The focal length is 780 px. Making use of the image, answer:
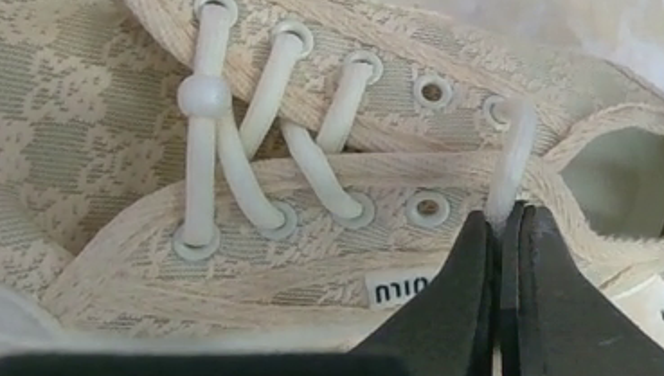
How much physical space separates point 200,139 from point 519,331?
3.37 inches

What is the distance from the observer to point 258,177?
0.163 m

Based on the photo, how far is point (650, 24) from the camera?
0.956 feet

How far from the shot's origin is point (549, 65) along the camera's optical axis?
0.589ft

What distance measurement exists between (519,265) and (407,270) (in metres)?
0.058

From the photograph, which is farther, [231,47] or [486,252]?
[231,47]

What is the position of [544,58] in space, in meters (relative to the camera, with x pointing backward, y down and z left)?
(-0.180, -0.031, -0.051)

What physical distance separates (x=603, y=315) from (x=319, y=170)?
81 mm

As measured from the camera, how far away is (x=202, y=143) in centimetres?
15.6

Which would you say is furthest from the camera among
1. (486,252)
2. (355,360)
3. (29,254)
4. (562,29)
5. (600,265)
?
(562,29)

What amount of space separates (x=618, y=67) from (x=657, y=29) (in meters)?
0.127

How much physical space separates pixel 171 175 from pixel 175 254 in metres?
0.019

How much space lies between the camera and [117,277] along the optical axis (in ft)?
0.522

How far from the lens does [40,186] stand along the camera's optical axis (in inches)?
6.45

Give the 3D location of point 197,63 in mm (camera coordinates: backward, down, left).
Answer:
(-157, -24, 25)

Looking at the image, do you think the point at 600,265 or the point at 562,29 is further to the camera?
the point at 562,29

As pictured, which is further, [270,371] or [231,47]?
[231,47]

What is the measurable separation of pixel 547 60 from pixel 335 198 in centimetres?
6.2

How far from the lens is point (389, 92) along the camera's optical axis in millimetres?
168

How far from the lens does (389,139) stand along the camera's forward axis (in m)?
0.168

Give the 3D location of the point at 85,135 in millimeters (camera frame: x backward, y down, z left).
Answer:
(-166, -11, 47)

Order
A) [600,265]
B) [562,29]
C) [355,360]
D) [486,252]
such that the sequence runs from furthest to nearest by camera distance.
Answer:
[562,29] > [600,265] > [486,252] > [355,360]

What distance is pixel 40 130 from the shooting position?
162 mm
